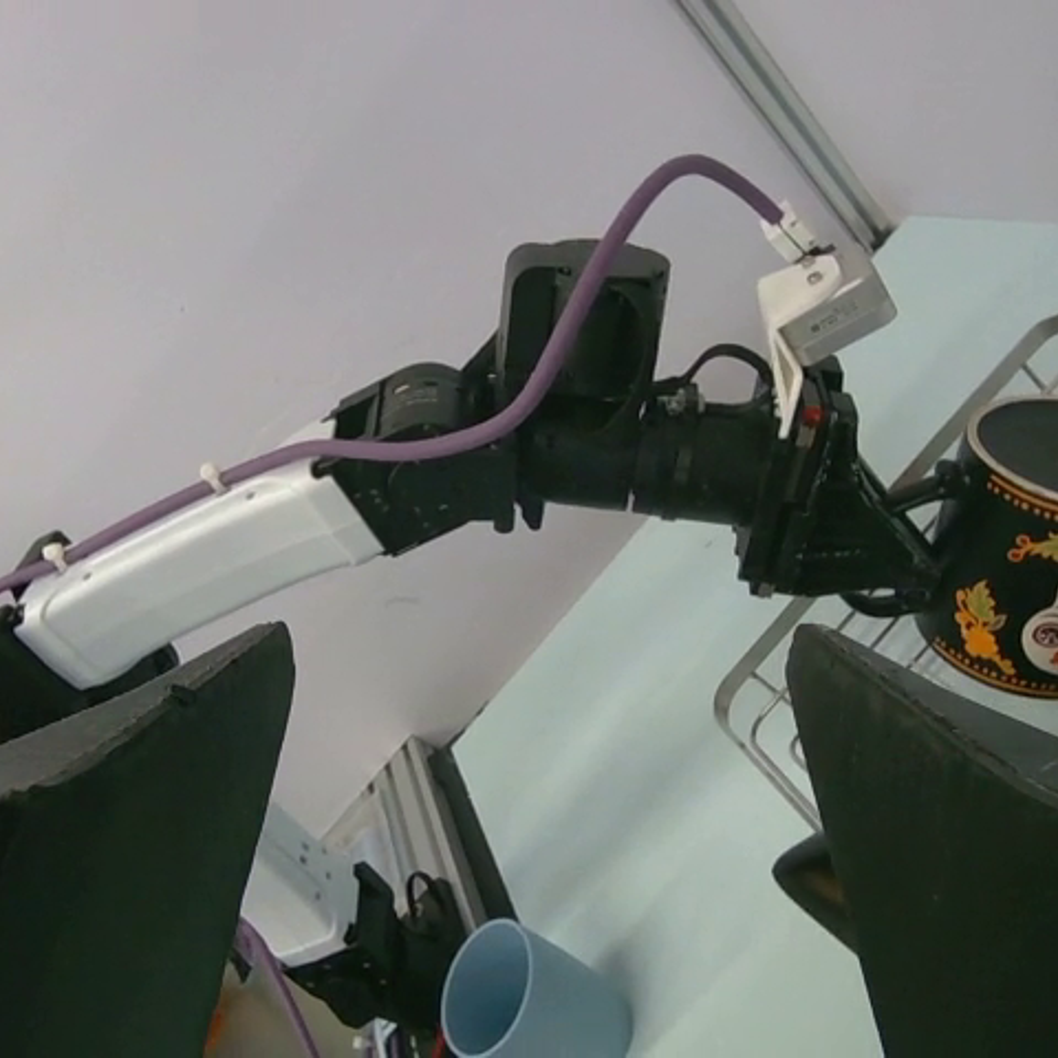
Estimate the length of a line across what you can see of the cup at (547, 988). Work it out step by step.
Real span: about 11.6 cm
Edges: (444, 988), (622, 988)
Span in pixels = 622 - 444 = 178 px
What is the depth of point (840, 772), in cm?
12.5
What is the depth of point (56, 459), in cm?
74.0
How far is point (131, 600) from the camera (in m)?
0.42
